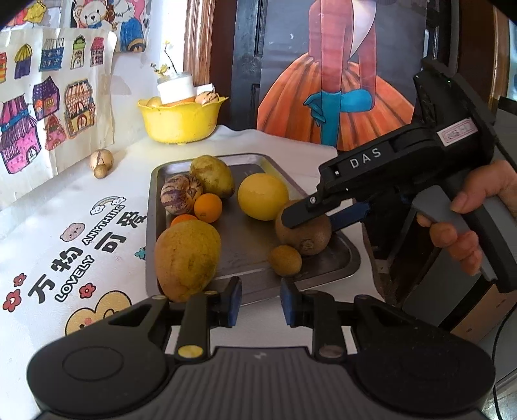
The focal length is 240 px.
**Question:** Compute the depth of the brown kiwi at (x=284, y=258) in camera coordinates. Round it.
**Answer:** ~20 cm.

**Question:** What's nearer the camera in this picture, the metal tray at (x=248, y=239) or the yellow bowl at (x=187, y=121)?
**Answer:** The metal tray.

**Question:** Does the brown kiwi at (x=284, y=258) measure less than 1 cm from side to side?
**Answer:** Nope.

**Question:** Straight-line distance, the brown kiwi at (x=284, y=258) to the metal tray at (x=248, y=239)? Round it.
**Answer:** ~6 cm.

